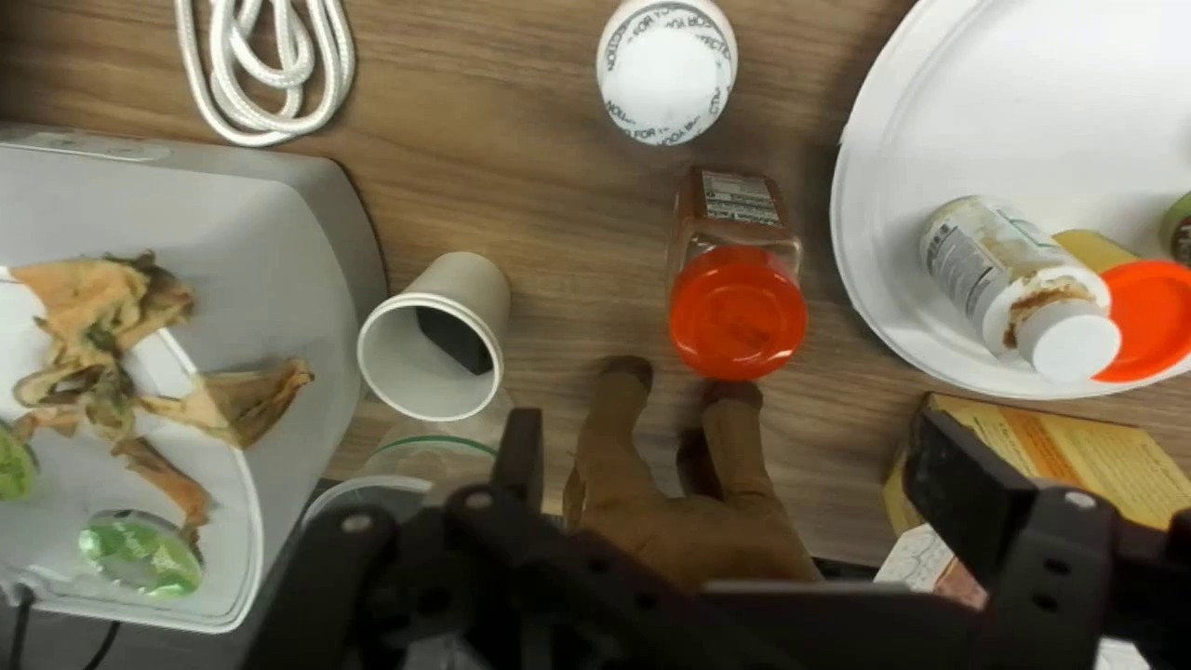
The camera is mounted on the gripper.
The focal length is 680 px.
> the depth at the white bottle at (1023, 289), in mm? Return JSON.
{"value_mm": 235}
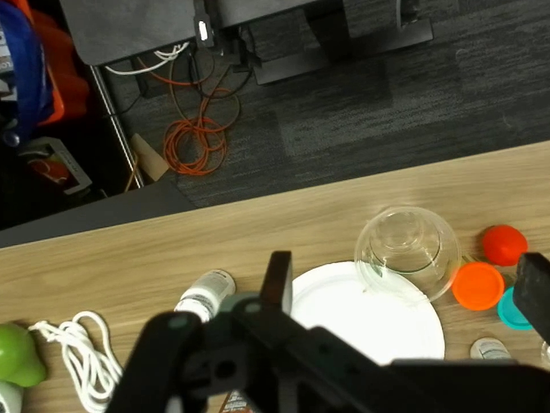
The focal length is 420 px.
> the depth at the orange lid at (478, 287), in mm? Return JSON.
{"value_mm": 440}
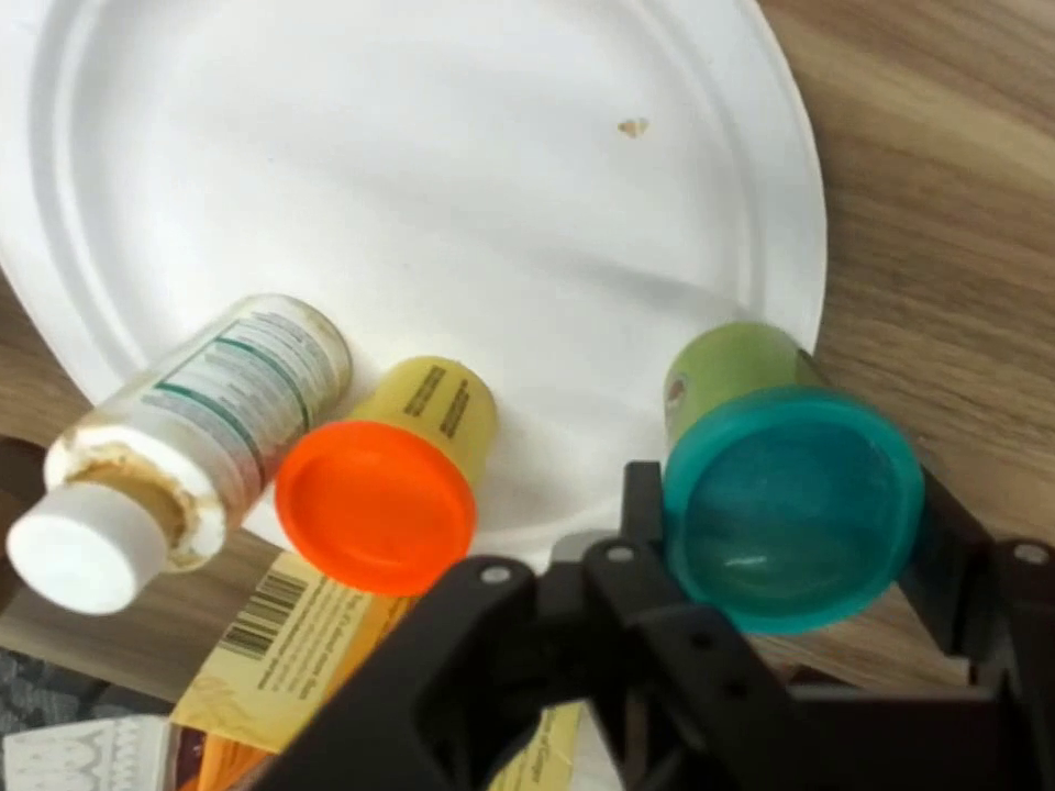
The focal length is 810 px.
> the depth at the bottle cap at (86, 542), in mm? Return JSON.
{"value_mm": 157}
